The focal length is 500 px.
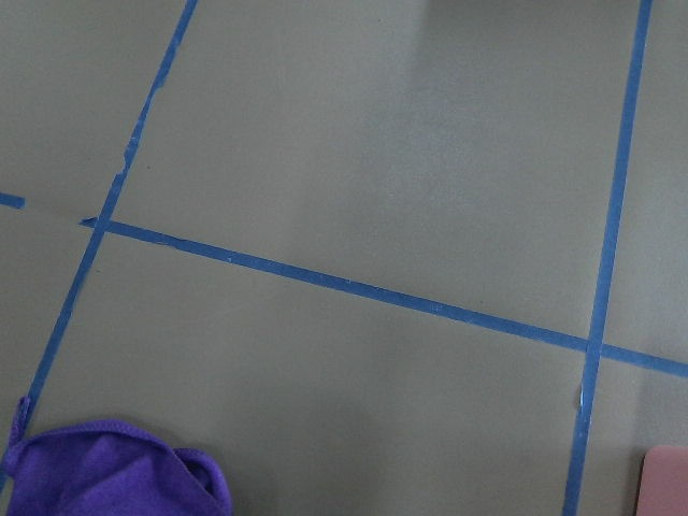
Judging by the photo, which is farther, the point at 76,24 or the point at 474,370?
the point at 76,24

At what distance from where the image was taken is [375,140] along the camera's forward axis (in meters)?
0.422

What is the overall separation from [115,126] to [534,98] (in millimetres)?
364

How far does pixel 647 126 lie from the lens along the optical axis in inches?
16.36

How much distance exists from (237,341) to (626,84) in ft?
1.286

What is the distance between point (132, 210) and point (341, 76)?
0.697 ft

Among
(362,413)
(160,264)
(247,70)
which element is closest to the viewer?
(362,413)

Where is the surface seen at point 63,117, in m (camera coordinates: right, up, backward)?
(-0.248, 0.122, -0.437)

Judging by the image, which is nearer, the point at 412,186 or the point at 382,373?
the point at 382,373

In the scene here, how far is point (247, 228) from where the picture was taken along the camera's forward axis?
408 millimetres

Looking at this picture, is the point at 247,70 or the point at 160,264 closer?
the point at 160,264

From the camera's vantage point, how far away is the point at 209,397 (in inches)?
14.87

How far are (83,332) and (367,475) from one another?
24.6 cm

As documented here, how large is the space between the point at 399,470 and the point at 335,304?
130mm

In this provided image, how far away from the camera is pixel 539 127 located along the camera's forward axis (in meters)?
0.419

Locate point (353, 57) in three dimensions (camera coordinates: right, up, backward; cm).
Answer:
(0.8, 17.7, -44.1)

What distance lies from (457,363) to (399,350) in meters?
0.045

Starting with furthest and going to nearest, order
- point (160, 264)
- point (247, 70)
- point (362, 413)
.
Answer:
1. point (247, 70)
2. point (160, 264)
3. point (362, 413)

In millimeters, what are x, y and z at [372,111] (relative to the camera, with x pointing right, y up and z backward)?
(24, 125, -428)

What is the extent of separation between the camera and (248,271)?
15.72 inches

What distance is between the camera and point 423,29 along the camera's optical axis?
445 millimetres

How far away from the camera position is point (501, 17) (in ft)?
1.459

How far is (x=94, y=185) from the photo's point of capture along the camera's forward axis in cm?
42.1
